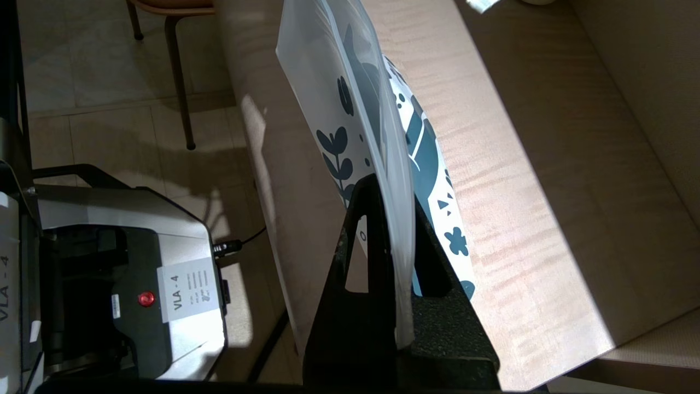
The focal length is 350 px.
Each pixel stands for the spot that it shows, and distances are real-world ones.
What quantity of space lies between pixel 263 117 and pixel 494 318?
0.216 m

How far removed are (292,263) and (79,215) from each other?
0.634 metres

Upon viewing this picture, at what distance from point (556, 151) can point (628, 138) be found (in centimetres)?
9.2

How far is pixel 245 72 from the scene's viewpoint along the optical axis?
10.65 inches

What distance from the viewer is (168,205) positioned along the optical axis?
0.702 metres

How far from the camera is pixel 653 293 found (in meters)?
0.278

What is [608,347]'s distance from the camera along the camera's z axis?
0.252 meters

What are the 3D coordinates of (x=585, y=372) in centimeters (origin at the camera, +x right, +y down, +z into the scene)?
(17.2, 12.9, 25.5)

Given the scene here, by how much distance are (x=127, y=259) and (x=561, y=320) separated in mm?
709

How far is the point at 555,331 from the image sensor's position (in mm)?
246

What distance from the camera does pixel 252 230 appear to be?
97.1cm

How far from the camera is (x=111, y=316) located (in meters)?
0.620

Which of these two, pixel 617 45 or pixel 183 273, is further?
pixel 183 273

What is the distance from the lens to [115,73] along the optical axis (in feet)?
3.484

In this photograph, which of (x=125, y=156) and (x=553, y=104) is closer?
(x=553, y=104)

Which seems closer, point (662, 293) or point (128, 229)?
point (662, 293)

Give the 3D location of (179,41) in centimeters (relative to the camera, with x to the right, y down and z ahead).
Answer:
(-56.0, -50.3, 113.4)
